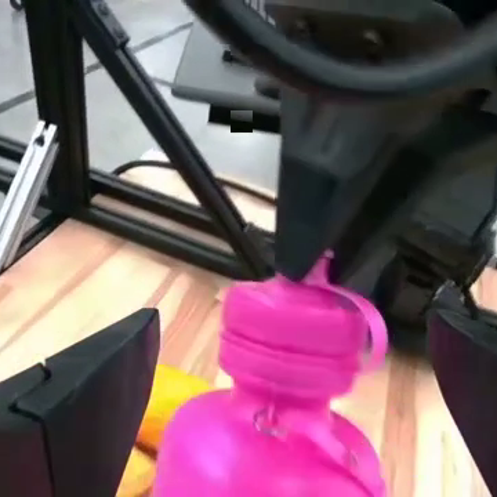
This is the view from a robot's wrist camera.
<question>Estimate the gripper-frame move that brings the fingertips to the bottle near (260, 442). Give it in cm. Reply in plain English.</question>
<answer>To land the fingertips on the bottle near (260, 442), translate the gripper 0.9 cm to the left, 3.4 cm down and 0.2 cm back.</answer>
